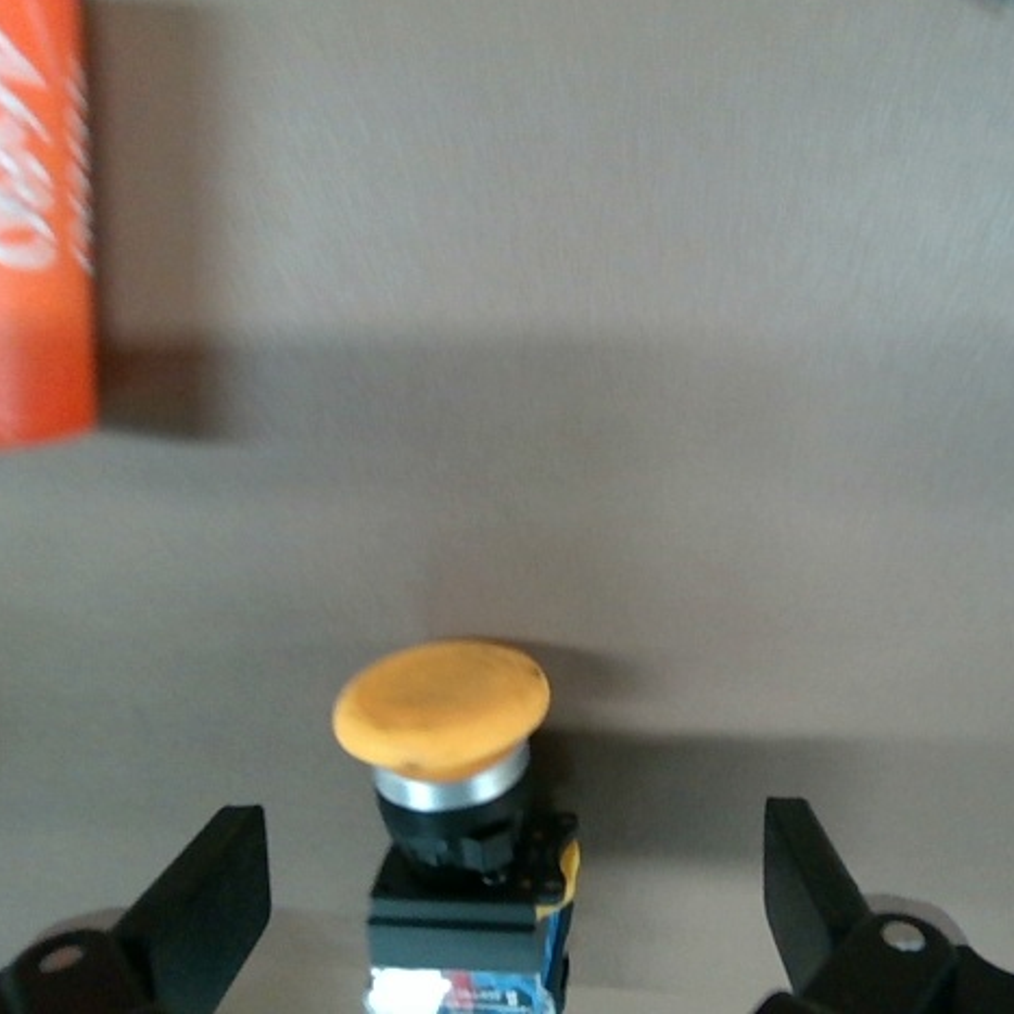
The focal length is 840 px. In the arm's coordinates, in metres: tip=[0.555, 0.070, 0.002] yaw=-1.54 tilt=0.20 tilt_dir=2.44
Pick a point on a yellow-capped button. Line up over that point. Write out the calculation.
Yellow-capped button: at (439, 711)
Spot straight below the gripper: (520, 820)
Error right in the picture ≈ -0.012 m
Error up in the picture ≈ 0.026 m
Picture right, in the arm's axes = (cos(yaw), sin(yaw)) = (cos(-1.54), sin(-1.54)) = (0.031, -1.000)
Picture up, in the arm's axes = (-sin(yaw), cos(yaw)) = (1.000, 0.031)
Move = error right × picture right + error up × picture up = -0.012 × (0.031, -1.000) + 0.026 × (1.000, 0.031) = (0.026, 0.013) m
Target = tip + move = (0.555, 0.070) + (0.026, 0.013) = (0.581, 0.083) m
Distance to move = √(0.026² + 0.013²) = 0.029 m
Lined up to begin with (within 0.02 m)? 0.029 ≥ 0.02, so no
